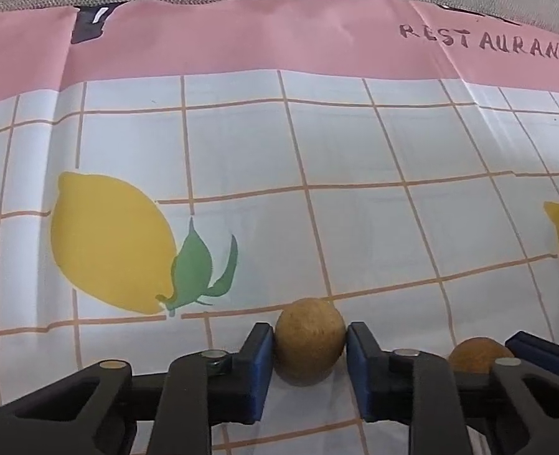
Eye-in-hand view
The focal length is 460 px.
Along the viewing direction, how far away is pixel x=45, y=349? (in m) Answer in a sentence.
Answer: Measured from the camera, pixel x=45, y=349 is 0.150 meters away.
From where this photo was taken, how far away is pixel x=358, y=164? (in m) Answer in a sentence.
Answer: Measured from the camera, pixel x=358, y=164 is 0.210 meters away.
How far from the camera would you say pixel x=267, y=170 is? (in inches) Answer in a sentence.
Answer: Along the camera's viewing axis, pixel x=267, y=170 is 7.9 inches out.
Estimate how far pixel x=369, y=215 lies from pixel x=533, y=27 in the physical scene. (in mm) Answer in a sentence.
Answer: The estimated distance from pixel x=369, y=215 to pixel x=533, y=27 is 265 millimeters.
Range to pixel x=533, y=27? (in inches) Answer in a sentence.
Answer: From the lens, pixel x=533, y=27 is about 12.6 inches away.
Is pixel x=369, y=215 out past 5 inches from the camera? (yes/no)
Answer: yes
